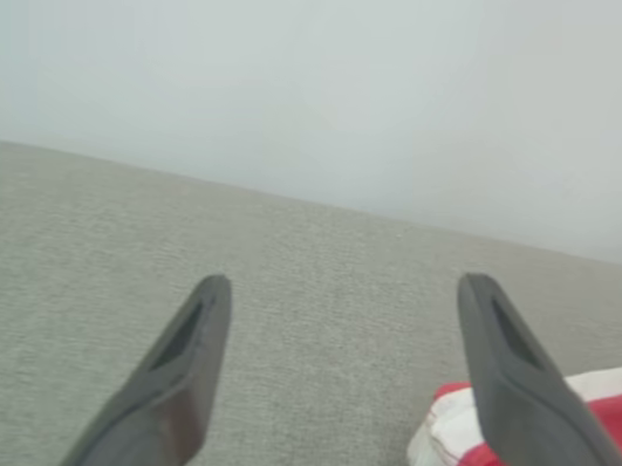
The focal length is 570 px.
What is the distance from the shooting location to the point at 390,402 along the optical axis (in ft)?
0.765

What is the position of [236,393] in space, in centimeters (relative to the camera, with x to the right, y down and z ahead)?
(-2.9, 6.4, 22.5)

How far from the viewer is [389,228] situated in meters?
0.380

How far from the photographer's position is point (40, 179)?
358mm

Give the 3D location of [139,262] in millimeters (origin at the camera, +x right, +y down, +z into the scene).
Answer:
(-85, 15, 289)

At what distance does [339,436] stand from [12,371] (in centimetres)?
12.8

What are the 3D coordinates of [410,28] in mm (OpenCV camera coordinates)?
(87, -175, 499)

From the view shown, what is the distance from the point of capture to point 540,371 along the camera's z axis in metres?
0.082

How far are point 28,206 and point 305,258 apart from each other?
0.157m

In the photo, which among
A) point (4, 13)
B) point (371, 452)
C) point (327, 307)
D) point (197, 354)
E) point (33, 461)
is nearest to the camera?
point (197, 354)

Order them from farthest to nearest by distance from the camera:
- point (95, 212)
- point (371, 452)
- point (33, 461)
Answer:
point (95, 212), point (371, 452), point (33, 461)

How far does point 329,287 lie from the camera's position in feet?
0.976

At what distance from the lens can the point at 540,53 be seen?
501 mm

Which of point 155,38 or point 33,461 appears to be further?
point 155,38

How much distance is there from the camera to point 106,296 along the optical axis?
0.263 m

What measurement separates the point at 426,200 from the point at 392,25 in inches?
6.68

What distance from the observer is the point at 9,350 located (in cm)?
22.8

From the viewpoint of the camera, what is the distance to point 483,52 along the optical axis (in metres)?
0.503

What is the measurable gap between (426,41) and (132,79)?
0.264 meters

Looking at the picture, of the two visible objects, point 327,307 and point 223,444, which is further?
point 327,307

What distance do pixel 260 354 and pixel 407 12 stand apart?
1.183ft

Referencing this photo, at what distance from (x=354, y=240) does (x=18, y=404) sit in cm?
20.5

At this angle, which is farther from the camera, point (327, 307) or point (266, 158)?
point (266, 158)
